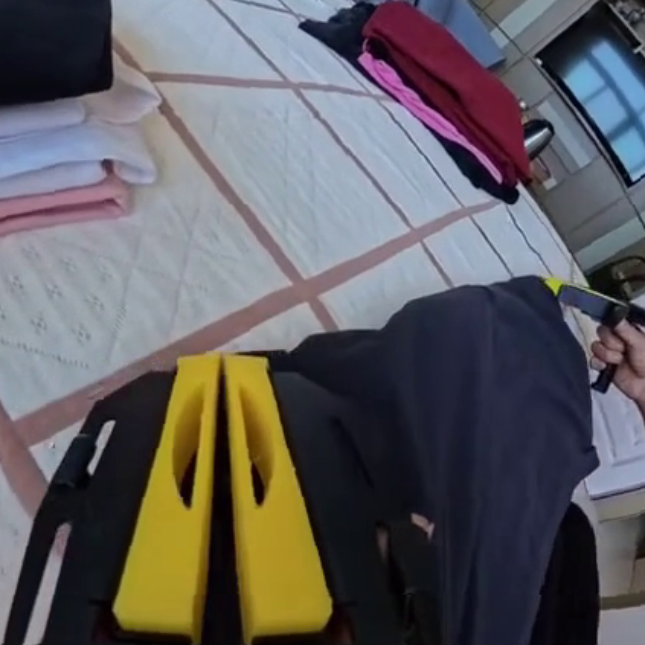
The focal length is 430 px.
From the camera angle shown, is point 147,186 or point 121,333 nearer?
point 121,333

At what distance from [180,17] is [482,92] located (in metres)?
0.50

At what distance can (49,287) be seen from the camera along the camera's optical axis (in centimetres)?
15.3

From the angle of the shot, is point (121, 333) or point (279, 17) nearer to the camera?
point (121, 333)

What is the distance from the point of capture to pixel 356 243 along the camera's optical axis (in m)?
0.32

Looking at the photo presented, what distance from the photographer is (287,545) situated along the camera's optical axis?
6.9 cm

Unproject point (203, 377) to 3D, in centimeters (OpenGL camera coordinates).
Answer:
(-3.0, -1.4, -10.6)

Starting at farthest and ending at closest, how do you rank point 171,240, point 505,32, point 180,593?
point 505,32 > point 171,240 > point 180,593

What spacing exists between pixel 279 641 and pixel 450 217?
479 millimetres

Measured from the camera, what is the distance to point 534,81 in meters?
3.00

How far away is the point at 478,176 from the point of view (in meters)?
0.62

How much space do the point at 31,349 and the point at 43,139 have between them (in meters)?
0.09

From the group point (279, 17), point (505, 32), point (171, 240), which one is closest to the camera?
point (171, 240)

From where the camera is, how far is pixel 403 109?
22.99 inches

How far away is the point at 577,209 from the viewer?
3.19 metres

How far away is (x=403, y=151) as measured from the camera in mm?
487

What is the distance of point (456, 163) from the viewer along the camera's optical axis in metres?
0.61

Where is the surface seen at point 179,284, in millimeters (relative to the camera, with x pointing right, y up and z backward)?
(-68, 19, -197)

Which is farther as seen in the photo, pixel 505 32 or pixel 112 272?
pixel 505 32

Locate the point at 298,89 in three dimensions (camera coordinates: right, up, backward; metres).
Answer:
(-0.013, 0.234, -0.401)

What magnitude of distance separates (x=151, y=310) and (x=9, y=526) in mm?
109

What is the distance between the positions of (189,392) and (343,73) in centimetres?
53.9

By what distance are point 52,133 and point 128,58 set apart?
174mm
